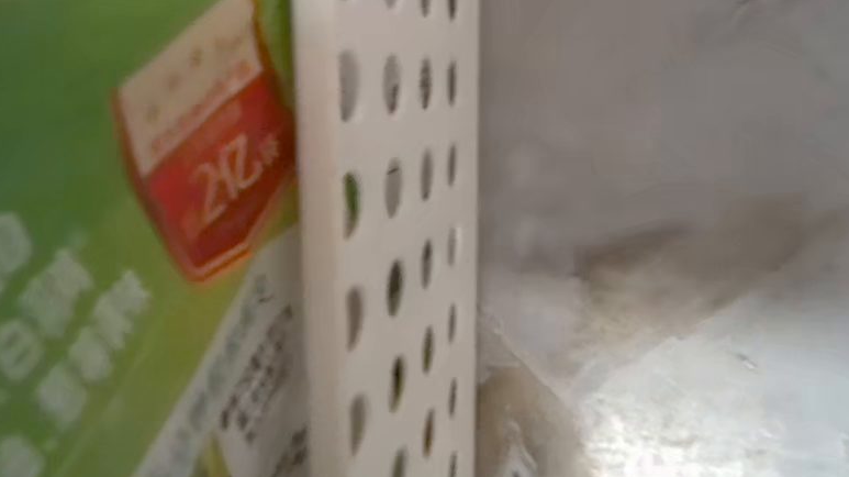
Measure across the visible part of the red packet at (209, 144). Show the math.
Real span ~ 2.3 cm
Opposite edges: (178, 38), (243, 255)
Span in the image = sqrt((243 - 178)**2 + (255 - 38)**2) = 227 px
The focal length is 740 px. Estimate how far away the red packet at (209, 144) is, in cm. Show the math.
Distance = focal length * real span / span in the image = 740 * 2.3 / 227 = 7.5 cm
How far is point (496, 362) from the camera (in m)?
0.172
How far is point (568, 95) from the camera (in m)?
0.158
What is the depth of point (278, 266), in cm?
9.1
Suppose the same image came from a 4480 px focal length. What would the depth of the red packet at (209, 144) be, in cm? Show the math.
Distance = focal length * real span / span in the image = 4480 * 2.3 / 227 = 45.4 cm
